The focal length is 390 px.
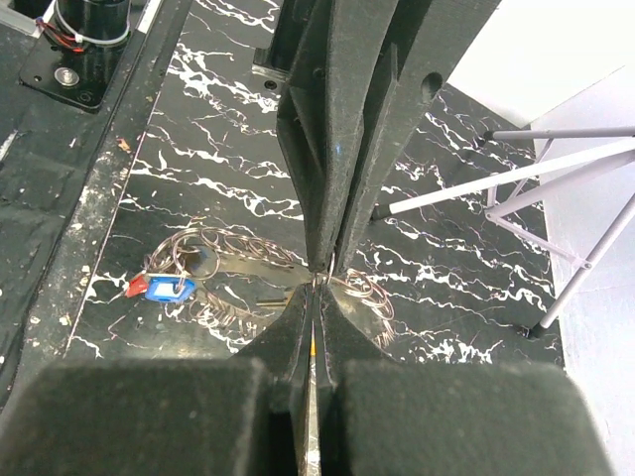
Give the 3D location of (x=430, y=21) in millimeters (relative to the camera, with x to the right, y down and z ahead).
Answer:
(36, -71, 123)

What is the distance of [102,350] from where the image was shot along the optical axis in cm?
32.5

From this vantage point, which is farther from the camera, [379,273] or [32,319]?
[379,273]

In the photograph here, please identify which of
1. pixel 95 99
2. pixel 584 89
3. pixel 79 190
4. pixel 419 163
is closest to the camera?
pixel 79 190

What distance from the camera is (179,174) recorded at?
40.8cm

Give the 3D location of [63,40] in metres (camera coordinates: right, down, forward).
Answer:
(-0.254, -0.202, 0.385)

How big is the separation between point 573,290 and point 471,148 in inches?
11.60

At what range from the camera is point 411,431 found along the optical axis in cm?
2.9

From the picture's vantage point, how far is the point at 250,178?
44.9cm

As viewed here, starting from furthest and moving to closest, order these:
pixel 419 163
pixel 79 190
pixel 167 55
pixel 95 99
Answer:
1. pixel 419 163
2. pixel 167 55
3. pixel 95 99
4. pixel 79 190

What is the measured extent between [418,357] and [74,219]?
411 mm

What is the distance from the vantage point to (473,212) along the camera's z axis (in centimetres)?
64.2

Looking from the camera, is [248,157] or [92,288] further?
[248,157]

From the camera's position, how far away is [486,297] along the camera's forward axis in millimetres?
592

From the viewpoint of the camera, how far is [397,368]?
33 millimetres

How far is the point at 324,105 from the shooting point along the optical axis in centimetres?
13.6

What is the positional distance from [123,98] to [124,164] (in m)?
0.077

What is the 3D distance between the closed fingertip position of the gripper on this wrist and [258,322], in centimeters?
26.7

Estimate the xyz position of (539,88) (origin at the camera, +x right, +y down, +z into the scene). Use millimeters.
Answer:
(444, -308, 773)

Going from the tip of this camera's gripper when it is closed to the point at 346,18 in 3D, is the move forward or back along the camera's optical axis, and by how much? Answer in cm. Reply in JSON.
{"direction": "back", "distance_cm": 2.9}

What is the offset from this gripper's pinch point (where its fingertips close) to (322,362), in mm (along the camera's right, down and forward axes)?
(2, 4, -72)

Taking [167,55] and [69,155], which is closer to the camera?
[69,155]

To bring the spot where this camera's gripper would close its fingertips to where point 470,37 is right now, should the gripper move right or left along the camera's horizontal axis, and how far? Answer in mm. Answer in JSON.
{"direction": "right", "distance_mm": 52}

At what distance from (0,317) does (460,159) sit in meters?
0.650

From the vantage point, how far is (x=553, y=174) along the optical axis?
2.533 ft

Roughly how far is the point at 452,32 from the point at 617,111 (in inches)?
30.43

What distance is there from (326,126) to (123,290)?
0.287 m
